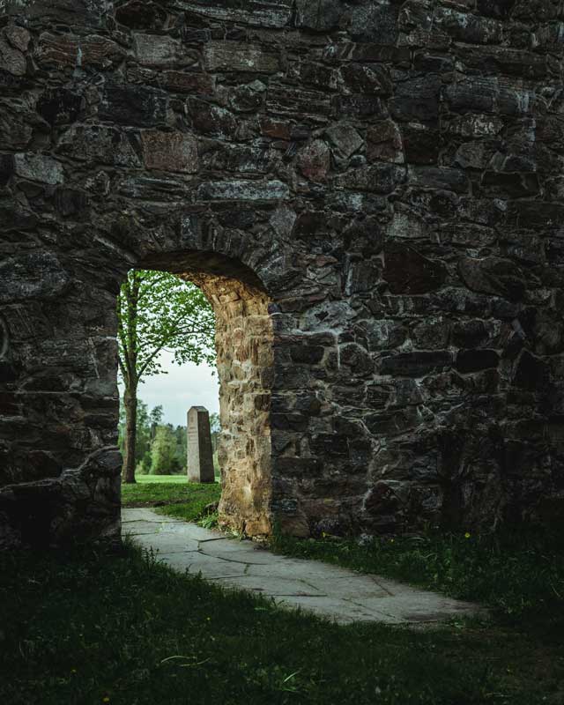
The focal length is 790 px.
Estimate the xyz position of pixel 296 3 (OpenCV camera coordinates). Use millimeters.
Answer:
(117, -2810, 6348)

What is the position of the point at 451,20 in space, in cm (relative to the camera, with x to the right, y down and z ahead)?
(146, -285, 677)

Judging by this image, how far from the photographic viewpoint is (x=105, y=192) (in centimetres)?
584

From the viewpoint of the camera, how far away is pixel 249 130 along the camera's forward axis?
6.21 metres

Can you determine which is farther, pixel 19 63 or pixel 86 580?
pixel 19 63

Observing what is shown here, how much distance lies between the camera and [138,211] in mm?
5898

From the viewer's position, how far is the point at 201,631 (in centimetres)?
368

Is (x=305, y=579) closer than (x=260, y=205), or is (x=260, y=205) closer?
(x=305, y=579)

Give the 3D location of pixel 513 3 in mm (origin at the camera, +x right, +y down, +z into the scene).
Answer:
(2027, -3054, 6898)

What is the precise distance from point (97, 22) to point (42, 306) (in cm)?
219

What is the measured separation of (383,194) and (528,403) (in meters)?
2.22

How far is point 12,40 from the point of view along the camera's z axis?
5.67 metres

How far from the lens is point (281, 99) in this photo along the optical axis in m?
6.29

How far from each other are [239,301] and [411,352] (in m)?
1.58

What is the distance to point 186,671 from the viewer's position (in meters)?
3.15

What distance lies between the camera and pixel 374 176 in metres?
6.51

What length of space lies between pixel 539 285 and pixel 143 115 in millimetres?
3690

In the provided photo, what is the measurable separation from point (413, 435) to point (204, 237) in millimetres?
2331

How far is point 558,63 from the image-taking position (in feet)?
23.1

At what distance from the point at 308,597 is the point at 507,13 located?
528cm

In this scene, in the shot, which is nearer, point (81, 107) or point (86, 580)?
point (86, 580)
